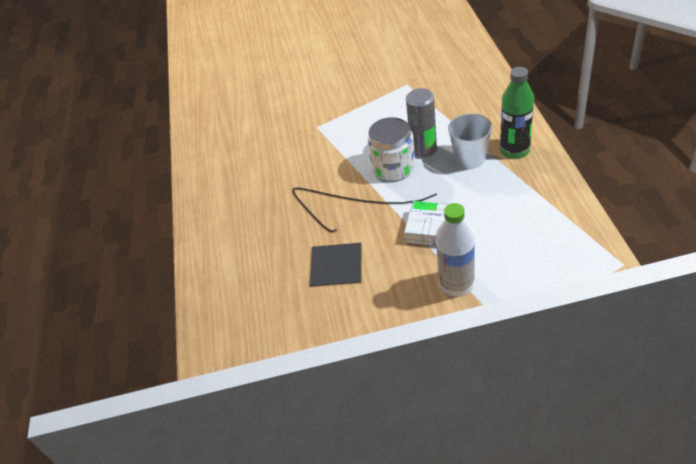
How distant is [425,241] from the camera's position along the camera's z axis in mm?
1191

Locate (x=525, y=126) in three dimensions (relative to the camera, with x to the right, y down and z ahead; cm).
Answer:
(32.7, -19.4, 125.5)

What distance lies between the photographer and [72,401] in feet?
5.923

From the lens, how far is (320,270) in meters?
1.188

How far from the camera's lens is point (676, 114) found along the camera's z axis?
7.302ft

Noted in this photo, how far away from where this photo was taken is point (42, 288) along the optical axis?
6.875 feet

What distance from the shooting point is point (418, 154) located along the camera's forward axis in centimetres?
134.0

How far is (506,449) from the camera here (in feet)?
2.643

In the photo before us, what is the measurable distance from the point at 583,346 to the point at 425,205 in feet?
1.910

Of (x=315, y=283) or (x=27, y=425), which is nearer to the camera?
(x=315, y=283)

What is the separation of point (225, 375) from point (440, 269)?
0.547 m

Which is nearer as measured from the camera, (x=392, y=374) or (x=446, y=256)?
(x=392, y=374)

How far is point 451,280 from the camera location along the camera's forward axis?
1.085 metres

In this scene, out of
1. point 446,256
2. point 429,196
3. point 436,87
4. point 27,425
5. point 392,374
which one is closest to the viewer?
point 392,374

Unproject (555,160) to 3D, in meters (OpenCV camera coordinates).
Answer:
(0.393, -0.135, 1.293)

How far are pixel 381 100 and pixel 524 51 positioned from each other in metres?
1.294

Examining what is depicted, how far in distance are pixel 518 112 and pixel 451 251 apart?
0.347 meters
